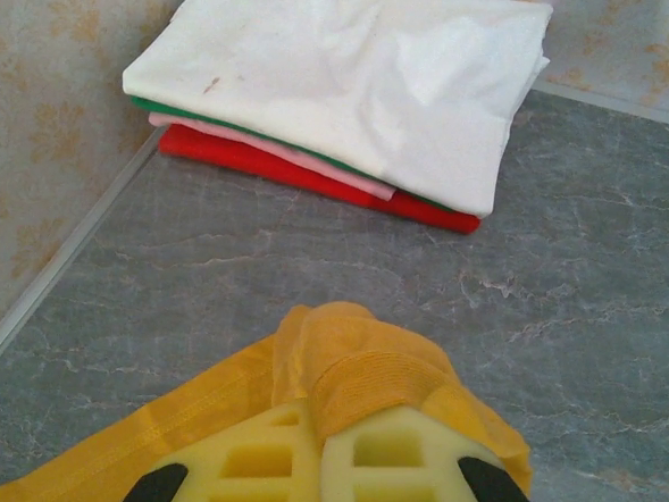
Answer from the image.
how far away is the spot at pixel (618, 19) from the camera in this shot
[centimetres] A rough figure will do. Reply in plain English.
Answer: Along the camera's viewing axis, the spot at pixel (618, 19) is 38 cm out.
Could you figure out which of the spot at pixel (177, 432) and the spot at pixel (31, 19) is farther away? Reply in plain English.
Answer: Out of the spot at pixel (177, 432) and the spot at pixel (31, 19), the one further from the camera is the spot at pixel (31, 19).
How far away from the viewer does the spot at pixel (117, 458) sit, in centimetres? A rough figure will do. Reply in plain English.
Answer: The distance between the lens and the spot at pixel (117, 458) is 24 cm.
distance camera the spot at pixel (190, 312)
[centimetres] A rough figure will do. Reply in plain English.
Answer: The spot at pixel (190, 312) has a depth from the camera of 30 cm.
